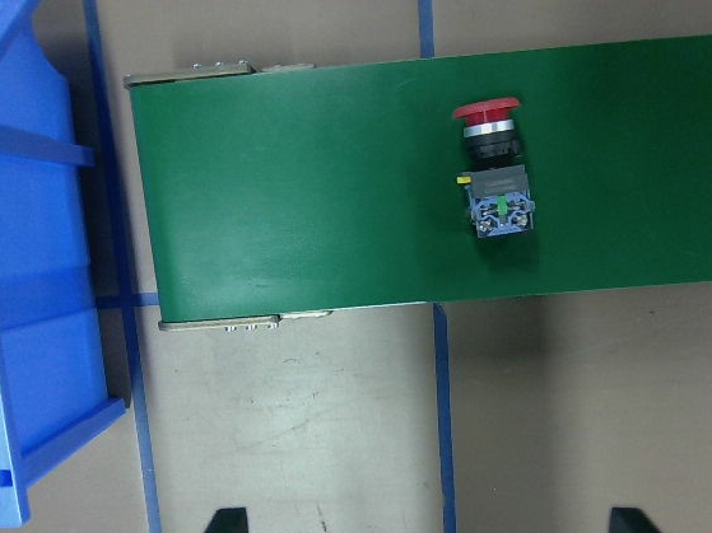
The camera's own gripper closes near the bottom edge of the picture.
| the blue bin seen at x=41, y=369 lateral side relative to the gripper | left |
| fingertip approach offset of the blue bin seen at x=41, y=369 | 21.4cm |
